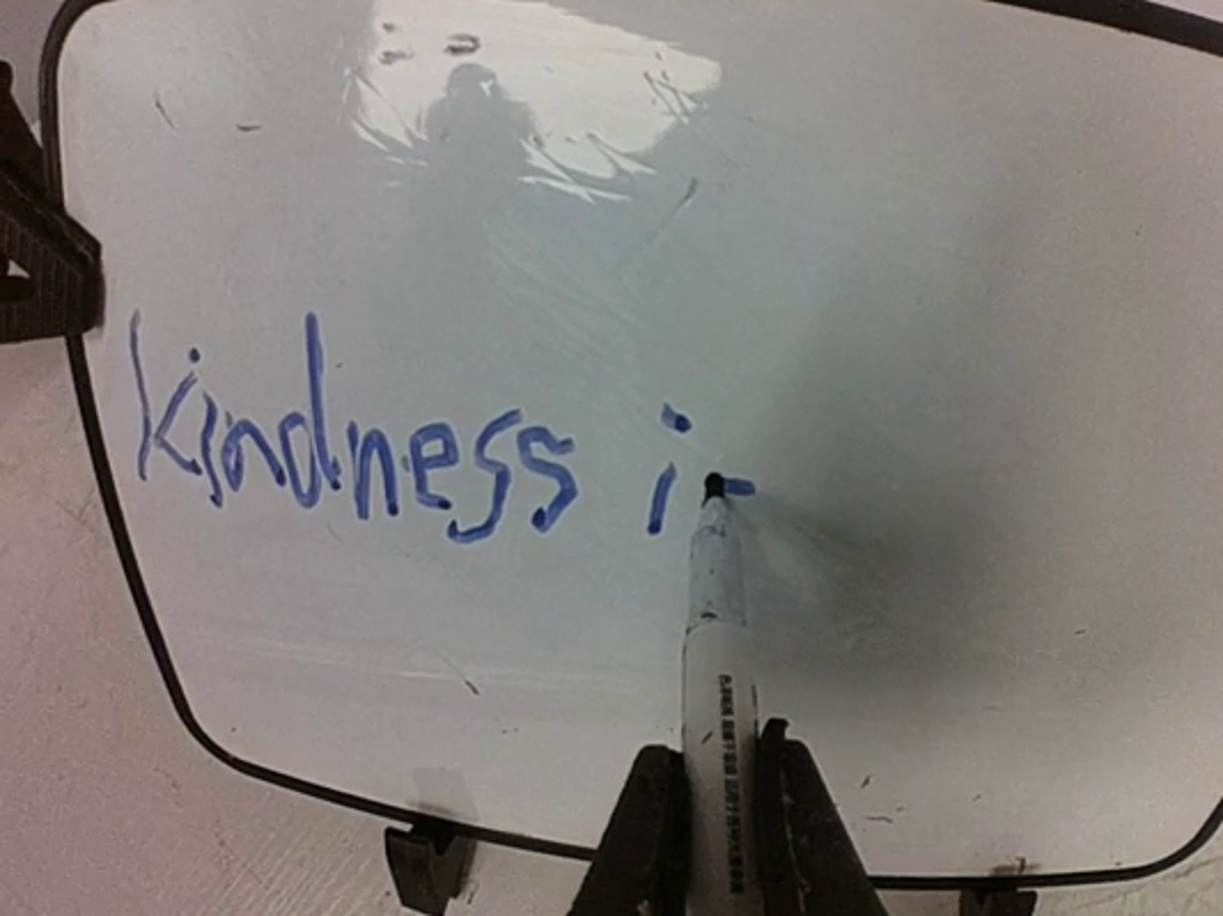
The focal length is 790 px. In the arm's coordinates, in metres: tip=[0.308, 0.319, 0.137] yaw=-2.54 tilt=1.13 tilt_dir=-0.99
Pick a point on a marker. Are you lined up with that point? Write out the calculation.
Marker: at (714, 598)
Where the gripper would land, going straight down: (734, 779)
Offset right in the picture ≈ -0.003 m
Offset up in the picture ≈ 0.026 m
Picture right, in the arm's axes = (cos(yaw), sin(yaw)) = (cos(-2.54), sin(-2.54)) = (-0.824, -0.566)
Picture up, in the arm's axes = (-sin(yaw), cos(yaw)) = (0.566, -0.824)
Move = offset right × picture right + offset up × picture up = -0.003 × (-0.824, -0.566) + 0.026 × (0.566, -0.824) = (0.017, -0.020) m
Target = tip + move = (0.308, 0.319) + (0.017, -0.020) = (0.325, 0.299) m
Distance to move = √(0.017² + (-0.020)²) = 0.026 m
Lined up (within 0.02 m)? 0.026 ≥ 0.02, so no
